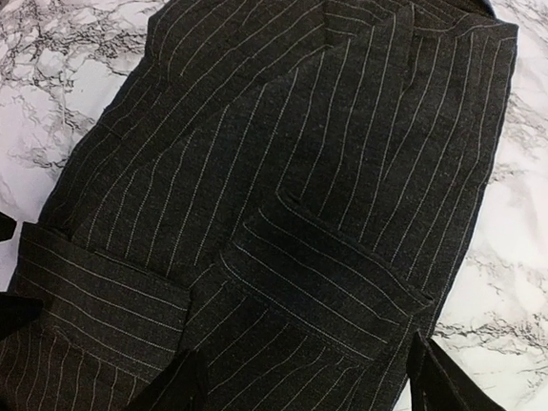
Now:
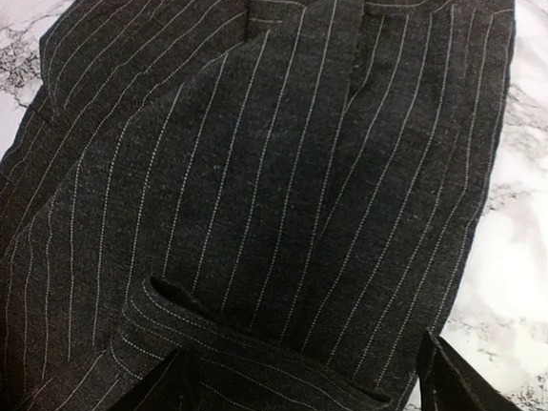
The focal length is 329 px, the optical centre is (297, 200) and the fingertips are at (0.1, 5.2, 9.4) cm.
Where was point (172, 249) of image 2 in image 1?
[283, 181]
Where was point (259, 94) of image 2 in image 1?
[345, 83]
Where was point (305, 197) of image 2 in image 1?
[374, 154]
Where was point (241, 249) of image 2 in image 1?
[332, 184]
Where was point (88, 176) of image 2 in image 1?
[231, 120]
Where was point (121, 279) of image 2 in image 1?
[238, 204]
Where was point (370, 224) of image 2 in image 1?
[415, 177]
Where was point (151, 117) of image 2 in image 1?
[280, 86]
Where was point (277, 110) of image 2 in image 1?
[357, 94]
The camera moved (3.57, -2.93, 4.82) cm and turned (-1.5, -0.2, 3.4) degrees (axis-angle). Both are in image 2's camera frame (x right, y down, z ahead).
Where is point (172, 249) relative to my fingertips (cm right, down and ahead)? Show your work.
Same point in image 1: (283, 181)
Lens distortion: small
With the camera's turn undone = (283, 181) rotated by (1.5, 0.2, -3.4) degrees = (283, 173)
Shift in x = 283 - 172 = 111 px
Pixels from centre = 283 - 297 = -14 px
Depth = (focal length * move right - pixels from centre * move ahead) / shift = (329 * 3.57 - (-14) * 4.82) / 111 = (1174.53 - (-67.48)) / 111 = 1242.01 / 111 = 11.2 cm
Right of the camera: about -4.5 cm
Down from the camera: about 1.8 cm
Offset = (right, down, depth) - fingertips = (-4.5, 1.8, 11.2) - (0.1, 5.2, 9.4) = (-4.6, -3.4, 1.8) cm
Would the fingertips close on that exact spot? no
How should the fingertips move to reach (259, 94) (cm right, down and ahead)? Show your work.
Same point in image 1: (345, 83)
Lens distortion: small
With the camera's turn undone = (345, 83) rotated by (1.5, 0.2, -3.4) degrees = (339, 70)
Shift in x = 339 - 259 = 80 px
Pixels from centre = 339 - 297 = 42 px
Depth = (focal length * move right - pixels from centre * move ahead) / shift = (329 * 3.57 - 42 * 4.82) / 80 = (1174.53 - 202.44) / 80 = 972.09 / 80 = 12.2 cm
Right of the camera = (x - centre x) * depth / focal length = (259 - 297) * 12.2 / 329 = -1.4 cm
Down from the camera = (y - centre y) * depth / focal length = (94 - 200) * 12.2 / 329 = -3.9 cm
Offset = (right, down, depth) - fingertips = (-1.4, -3.9, 12.2) - (0.1, 5.2, 9.4) = (-1.5, -9.1, 2.8) cm
Would the fingertips close on that exact spot? no
